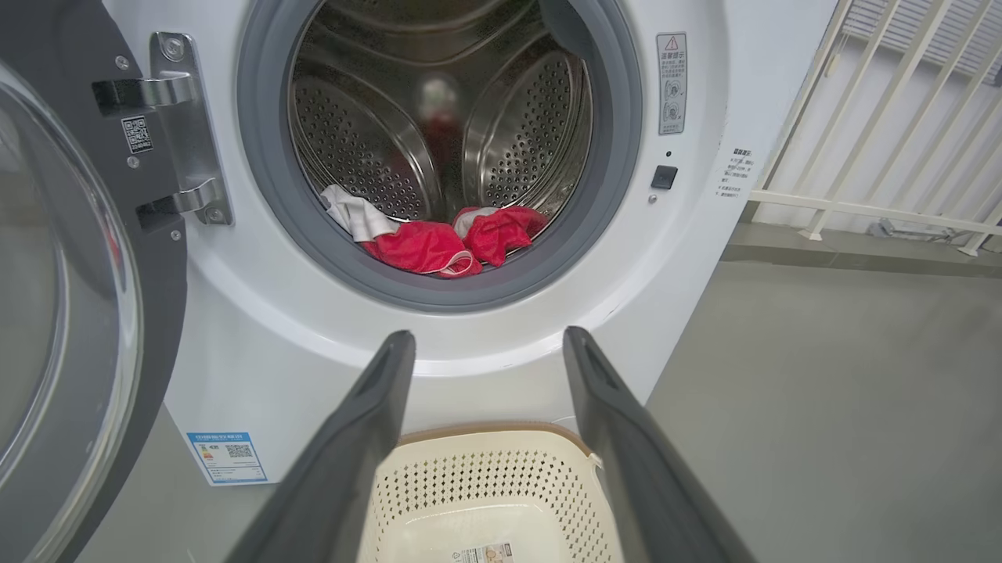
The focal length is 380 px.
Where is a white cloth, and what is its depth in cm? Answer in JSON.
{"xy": [353, 212], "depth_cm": 37.0}
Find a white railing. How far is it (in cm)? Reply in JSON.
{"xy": [917, 174], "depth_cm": 146.8}
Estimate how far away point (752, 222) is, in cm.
155.1
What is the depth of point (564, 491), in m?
0.55
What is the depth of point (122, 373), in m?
0.22
